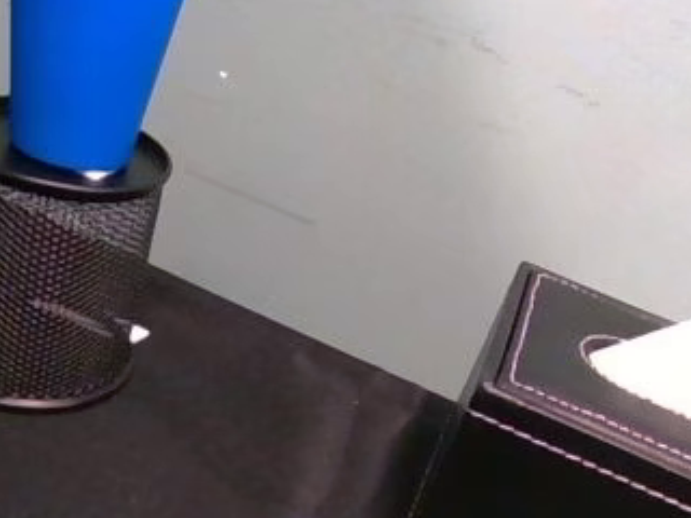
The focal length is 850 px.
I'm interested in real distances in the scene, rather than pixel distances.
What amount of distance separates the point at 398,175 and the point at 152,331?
1.074 feet

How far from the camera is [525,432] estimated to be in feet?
0.86

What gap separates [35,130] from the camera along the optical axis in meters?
0.30

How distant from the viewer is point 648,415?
11.11 inches

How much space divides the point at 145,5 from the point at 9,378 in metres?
0.15

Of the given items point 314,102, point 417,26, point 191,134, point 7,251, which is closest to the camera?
point 7,251

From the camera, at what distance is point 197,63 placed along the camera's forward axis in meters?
0.71

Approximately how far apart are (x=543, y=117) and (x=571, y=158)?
0.04 meters

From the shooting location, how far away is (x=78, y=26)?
0.28 m

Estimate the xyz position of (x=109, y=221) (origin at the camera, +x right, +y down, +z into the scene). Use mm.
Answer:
(-83, -13, 300)

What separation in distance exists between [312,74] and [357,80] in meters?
0.04

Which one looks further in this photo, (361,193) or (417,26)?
(361,193)

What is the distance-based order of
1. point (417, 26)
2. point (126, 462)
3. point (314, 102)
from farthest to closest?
1. point (314, 102)
2. point (417, 26)
3. point (126, 462)

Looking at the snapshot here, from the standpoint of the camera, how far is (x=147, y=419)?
0.34 metres

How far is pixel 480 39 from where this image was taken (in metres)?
0.64

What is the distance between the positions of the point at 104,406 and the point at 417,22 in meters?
0.41

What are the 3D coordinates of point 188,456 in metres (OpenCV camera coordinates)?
(-0.062, 0.078, 0.330)

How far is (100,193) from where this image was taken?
0.29 metres

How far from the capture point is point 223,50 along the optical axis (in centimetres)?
70.3

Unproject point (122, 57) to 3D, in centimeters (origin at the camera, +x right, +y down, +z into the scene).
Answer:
(-7.5, -6.7, 28.8)

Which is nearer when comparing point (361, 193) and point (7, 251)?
point (7, 251)

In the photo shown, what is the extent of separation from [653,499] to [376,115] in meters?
0.47
